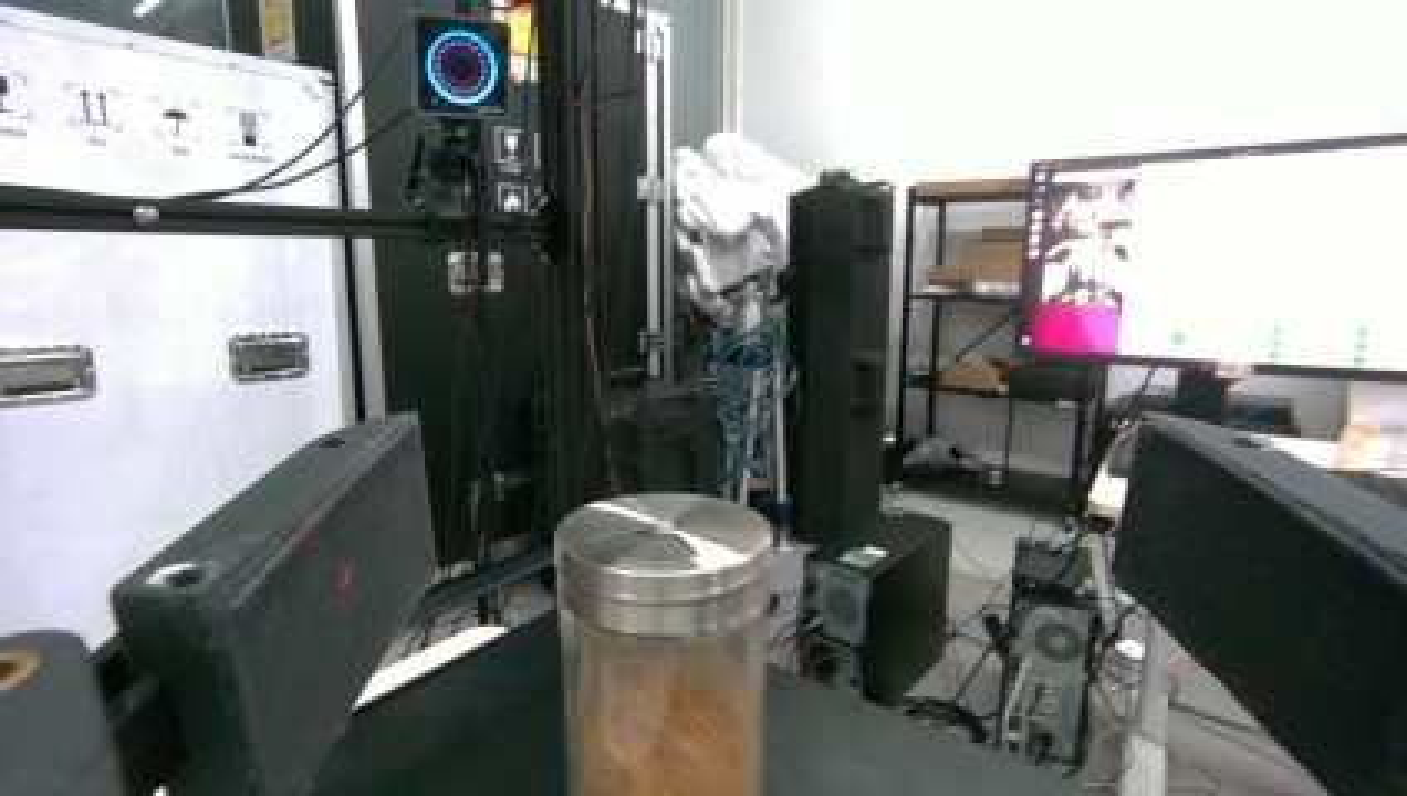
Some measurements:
(1) the silver lid, width
In centimeters, please.
Solution: About 4.5 cm
(2) What's the range from the camera to the silver lid (centimeters)?
Solution: About 15.3 cm
